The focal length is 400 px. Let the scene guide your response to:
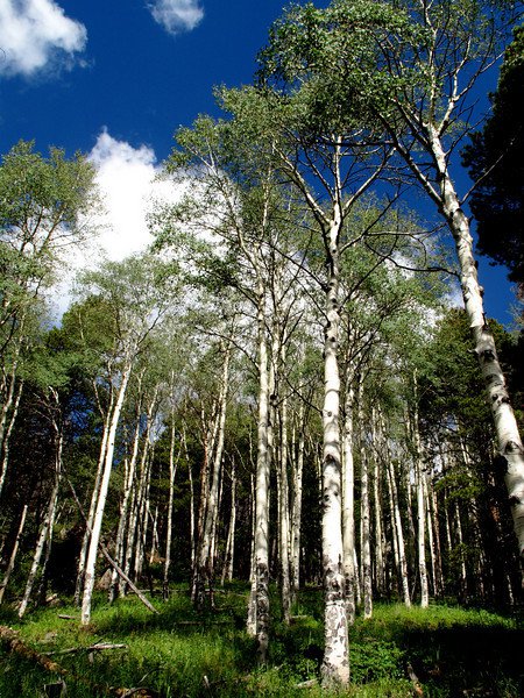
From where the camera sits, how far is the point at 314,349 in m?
19.4

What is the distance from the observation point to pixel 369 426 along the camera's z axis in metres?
22.7

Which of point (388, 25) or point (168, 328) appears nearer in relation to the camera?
point (388, 25)

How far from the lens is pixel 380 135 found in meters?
8.91

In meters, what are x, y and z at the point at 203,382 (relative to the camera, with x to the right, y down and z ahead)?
(-3.03, 1.71, 20.59)

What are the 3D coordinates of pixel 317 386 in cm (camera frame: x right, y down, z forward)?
(276, 189, 1997)

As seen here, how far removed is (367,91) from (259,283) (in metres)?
5.07

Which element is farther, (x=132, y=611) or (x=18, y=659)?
(x=132, y=611)

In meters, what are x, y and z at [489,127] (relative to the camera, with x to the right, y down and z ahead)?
(5.45, -5.31, 9.58)

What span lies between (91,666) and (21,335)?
14.8 metres

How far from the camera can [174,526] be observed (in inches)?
1357

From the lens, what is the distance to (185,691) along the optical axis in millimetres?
5191

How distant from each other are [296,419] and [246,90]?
17093mm

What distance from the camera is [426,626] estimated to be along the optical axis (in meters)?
10.4

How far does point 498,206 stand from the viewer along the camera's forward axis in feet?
31.9

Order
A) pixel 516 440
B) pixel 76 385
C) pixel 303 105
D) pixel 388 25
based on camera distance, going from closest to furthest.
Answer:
pixel 516 440 < pixel 388 25 < pixel 303 105 < pixel 76 385

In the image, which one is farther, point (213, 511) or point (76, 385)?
point (76, 385)

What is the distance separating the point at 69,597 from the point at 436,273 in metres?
23.1

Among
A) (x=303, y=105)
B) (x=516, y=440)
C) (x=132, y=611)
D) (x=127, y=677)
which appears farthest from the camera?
(x=132, y=611)

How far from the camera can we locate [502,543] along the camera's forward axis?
15.5m

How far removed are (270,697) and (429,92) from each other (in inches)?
388

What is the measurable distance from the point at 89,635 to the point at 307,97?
14.3m

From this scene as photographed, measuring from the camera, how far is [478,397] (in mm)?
17750
